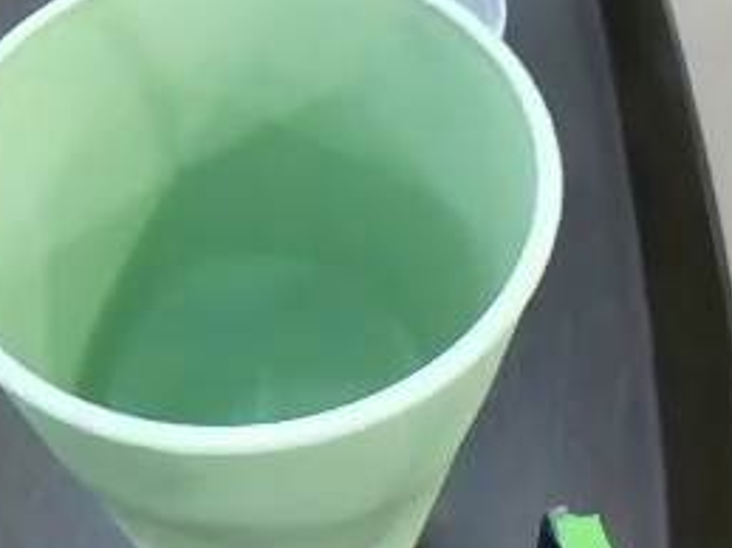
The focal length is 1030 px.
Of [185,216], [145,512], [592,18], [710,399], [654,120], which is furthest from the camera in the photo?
[592,18]

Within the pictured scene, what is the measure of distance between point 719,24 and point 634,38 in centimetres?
5.4

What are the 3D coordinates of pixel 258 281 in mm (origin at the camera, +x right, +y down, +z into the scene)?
(-22, 1, 208)

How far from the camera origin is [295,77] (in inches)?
6.58

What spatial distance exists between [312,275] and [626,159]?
17.2 centimetres

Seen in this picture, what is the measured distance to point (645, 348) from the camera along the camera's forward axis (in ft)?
0.988

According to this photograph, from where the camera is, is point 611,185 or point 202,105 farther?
point 611,185

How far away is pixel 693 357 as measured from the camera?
0.285 meters

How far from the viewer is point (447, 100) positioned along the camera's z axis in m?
0.150

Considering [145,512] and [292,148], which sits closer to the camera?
[145,512]

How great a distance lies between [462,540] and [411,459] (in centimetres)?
14.1

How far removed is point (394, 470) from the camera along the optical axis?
136 mm

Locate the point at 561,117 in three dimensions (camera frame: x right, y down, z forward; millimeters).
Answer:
(69, -54, 352)

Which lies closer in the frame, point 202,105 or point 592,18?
point 202,105

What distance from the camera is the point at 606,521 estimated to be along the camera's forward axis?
0.886 ft

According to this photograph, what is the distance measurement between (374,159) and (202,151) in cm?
3.2

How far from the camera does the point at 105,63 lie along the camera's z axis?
0.159 metres

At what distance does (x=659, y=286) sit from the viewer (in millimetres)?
307

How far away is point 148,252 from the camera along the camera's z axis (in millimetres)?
192

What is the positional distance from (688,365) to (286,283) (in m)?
0.135

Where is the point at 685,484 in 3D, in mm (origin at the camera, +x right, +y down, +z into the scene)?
(89, 58, 270)

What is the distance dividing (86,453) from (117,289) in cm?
7.1

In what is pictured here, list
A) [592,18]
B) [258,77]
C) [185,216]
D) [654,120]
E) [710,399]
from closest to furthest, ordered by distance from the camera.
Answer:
1. [258,77]
2. [185,216]
3. [710,399]
4. [654,120]
5. [592,18]
